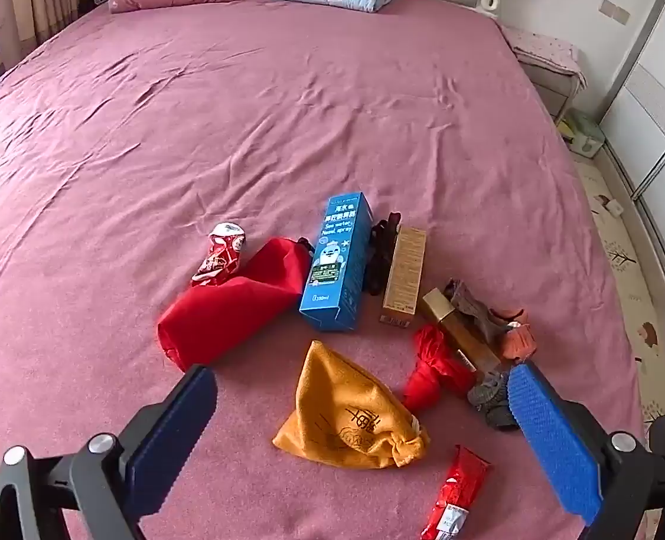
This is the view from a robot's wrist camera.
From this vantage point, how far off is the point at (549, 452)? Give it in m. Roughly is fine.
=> 0.08 m.
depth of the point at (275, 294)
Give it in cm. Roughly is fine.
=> 38 cm.
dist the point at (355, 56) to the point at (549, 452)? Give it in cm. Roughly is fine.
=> 98 cm.
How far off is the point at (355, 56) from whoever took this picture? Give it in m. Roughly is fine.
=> 0.84 m.
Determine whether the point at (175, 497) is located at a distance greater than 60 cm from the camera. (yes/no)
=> No.
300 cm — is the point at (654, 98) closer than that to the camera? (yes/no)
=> Yes.
